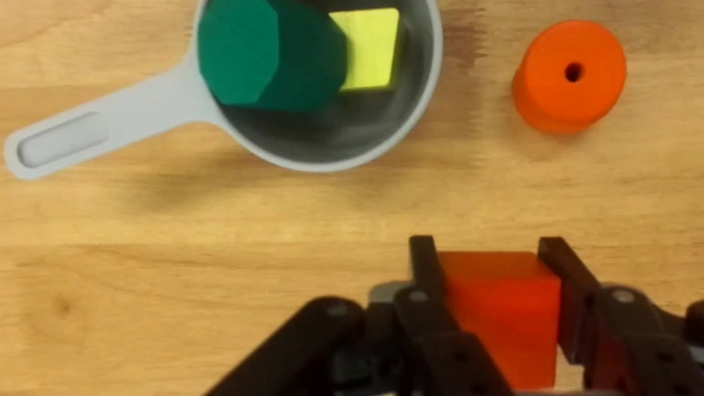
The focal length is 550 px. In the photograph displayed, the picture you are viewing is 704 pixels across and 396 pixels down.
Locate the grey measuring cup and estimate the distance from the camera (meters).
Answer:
[148, 107], 0.201 meters

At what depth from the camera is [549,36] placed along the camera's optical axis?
0.631 feet

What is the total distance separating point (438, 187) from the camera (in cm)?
24.7

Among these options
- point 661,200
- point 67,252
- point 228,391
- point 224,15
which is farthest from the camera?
point 67,252

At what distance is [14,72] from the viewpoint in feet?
0.891

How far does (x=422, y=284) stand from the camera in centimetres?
13.1

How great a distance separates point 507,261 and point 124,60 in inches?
7.93

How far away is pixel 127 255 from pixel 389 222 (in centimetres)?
13.1

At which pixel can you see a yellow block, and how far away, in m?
(371,51), 0.205 m

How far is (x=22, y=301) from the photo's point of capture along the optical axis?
0.944 feet

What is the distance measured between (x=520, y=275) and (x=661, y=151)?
0.129 meters

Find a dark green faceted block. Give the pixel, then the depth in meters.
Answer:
(273, 51), 0.175 meters

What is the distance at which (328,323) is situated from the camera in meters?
0.114

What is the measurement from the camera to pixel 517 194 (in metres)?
0.242

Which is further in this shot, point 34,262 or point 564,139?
point 34,262

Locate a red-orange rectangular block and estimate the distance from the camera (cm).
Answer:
(504, 311), 14.0 cm

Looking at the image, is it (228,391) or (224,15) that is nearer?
(228,391)

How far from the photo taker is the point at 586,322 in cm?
12.7

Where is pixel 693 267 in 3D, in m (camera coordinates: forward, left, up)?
(0.233, -0.152, -0.031)

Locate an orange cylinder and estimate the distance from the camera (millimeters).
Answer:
[572, 76], 201 millimeters

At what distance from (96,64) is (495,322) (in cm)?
22.1

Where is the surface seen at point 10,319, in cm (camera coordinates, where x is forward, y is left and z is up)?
(29.0, 17.4, -6.3)
